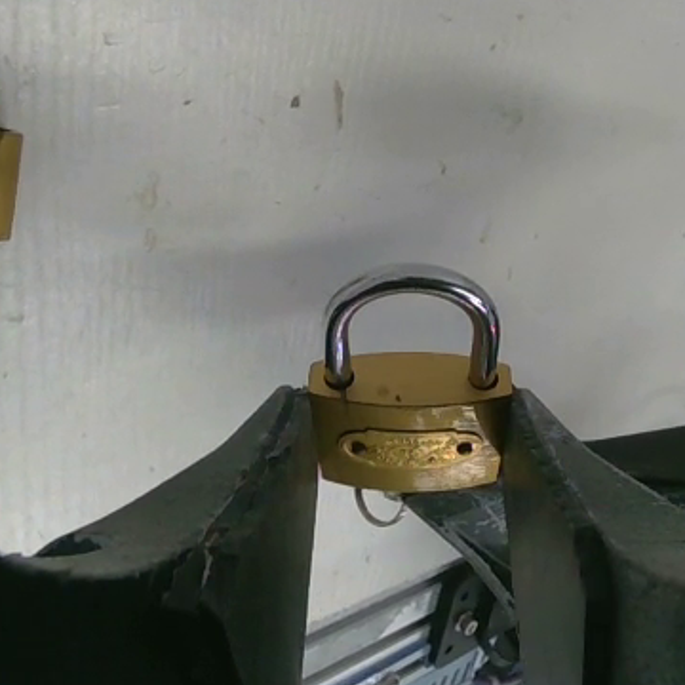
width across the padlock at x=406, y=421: 3.8 centimeters
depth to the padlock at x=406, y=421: 13.5 centimeters
